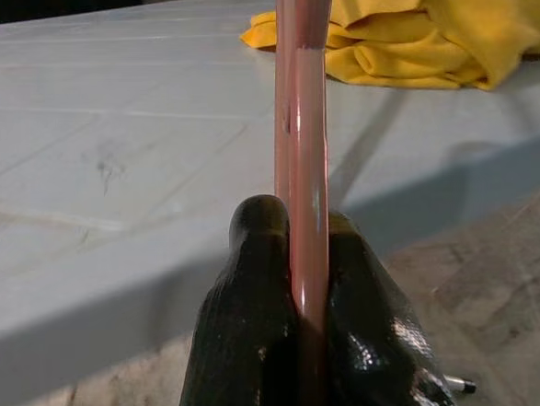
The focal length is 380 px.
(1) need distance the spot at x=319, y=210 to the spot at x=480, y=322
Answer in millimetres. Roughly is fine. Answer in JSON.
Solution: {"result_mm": 1026}
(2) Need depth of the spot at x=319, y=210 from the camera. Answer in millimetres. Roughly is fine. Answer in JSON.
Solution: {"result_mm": 66}
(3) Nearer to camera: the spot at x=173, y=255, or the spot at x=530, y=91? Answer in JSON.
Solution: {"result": "spot at x=173, y=255"}
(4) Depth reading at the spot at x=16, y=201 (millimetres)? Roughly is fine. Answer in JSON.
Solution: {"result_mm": 190}
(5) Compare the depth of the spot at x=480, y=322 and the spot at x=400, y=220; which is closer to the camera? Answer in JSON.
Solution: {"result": "spot at x=400, y=220"}
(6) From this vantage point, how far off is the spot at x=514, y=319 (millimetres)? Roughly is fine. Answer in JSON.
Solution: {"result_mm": 908}
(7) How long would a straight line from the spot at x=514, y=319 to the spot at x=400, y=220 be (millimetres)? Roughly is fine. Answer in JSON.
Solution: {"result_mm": 943}
